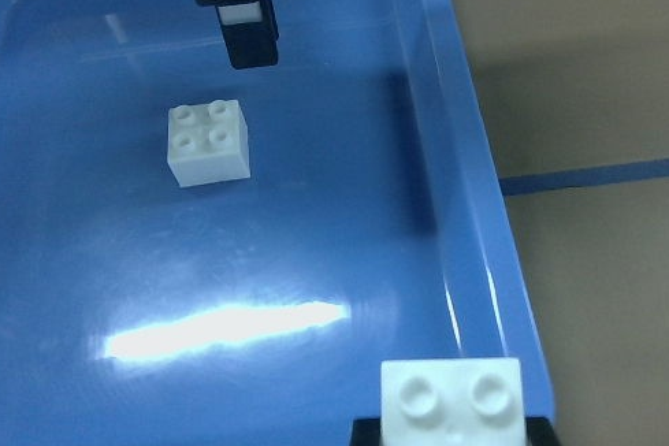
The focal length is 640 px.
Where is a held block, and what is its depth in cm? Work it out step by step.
Location: (453, 435)
Edges: (382, 437), (524, 433)
Span in the image = √((524 − 382)² + (437 − 433)²) = 142 px
Physical span ≈ 3.1 cm
Depth = focal length × physical span ÷ span in the image = 640 × 3.1 ÷ 142 = 14.0 cm
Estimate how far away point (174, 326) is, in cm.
25.9
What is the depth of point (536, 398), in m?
0.211
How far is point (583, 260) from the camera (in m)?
0.270
